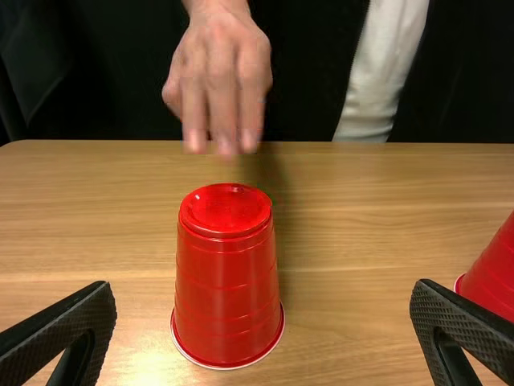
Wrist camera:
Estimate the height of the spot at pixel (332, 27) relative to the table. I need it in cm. It's 20.3 centimeters up.
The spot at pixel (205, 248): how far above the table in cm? It's 10.4 centimeters up.
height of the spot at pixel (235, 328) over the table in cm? Its height is 4.0 centimeters.
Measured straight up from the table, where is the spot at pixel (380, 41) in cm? Its height is 18.4 centimeters.
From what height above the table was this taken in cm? The camera is at 22.7 centimeters.
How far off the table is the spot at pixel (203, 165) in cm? Its height is 0.0 centimeters.
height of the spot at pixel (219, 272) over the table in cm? Its height is 8.8 centimeters.
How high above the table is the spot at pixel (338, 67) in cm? It's 13.4 centimeters up.
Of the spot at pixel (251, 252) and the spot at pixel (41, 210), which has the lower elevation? The spot at pixel (41, 210) is lower.
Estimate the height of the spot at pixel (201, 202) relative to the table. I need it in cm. It's 11.5 centimeters up.
